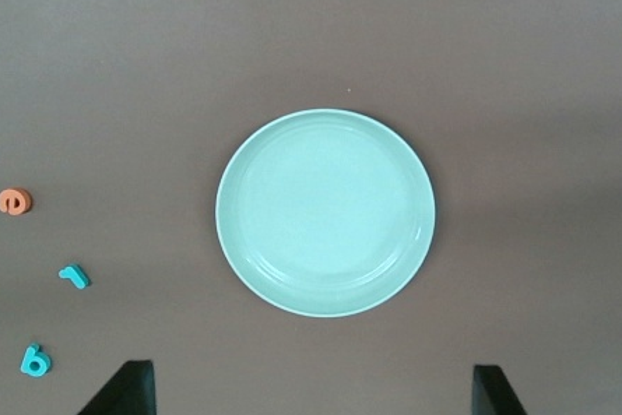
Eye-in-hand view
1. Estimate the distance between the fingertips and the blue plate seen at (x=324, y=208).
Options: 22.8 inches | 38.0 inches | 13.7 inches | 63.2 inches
13.7 inches
